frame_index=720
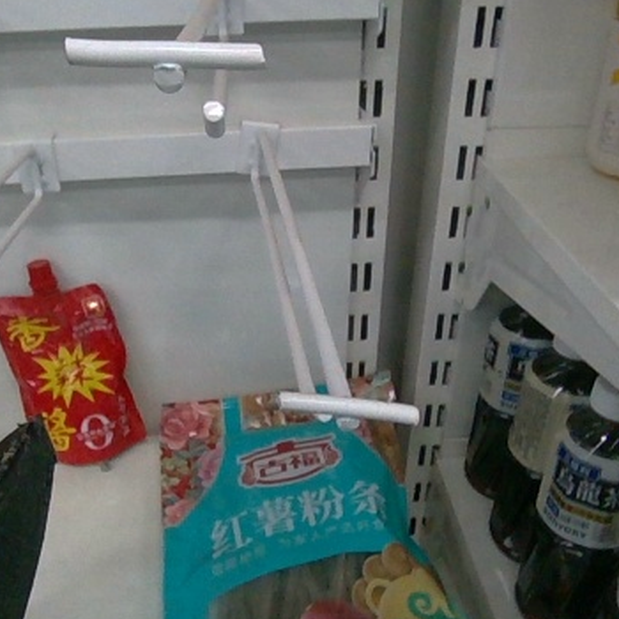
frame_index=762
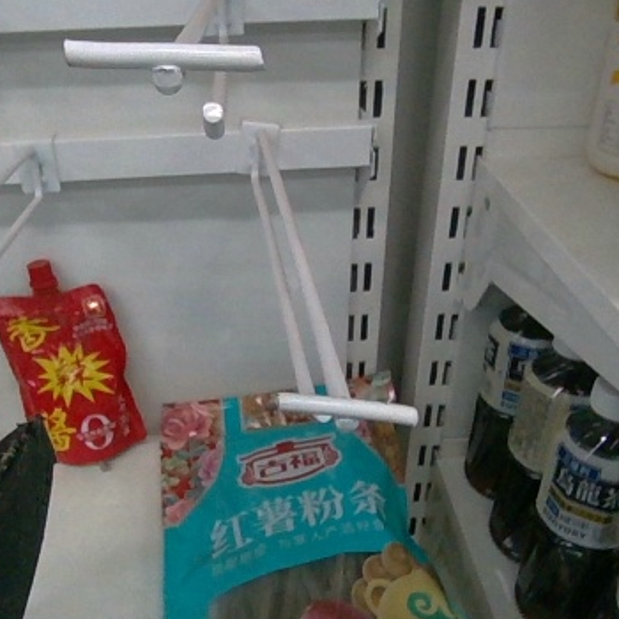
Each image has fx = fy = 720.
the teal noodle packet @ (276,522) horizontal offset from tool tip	left 0.3 inches
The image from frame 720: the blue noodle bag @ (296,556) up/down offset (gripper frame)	down 12.0 inches
